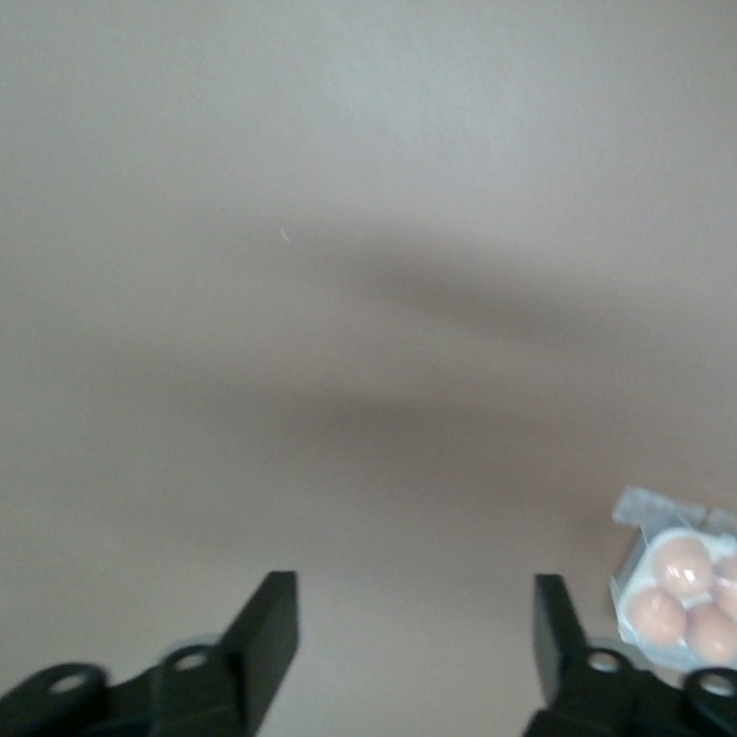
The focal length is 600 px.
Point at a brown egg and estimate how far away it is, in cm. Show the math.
Pixel: (713, 636)
Edges: (689, 612), (735, 657)
Size in pixels = √((735 − 689)² + (657 − 612)²) = 64 px
Physical size ≈ 4.5 cm
Depth = focal length × physical size ÷ size in pixels = 600 × 4.5 ÷ 64 = 42.2 cm
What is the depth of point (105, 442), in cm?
43.5
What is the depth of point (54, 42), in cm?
35.1
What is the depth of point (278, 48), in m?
0.354
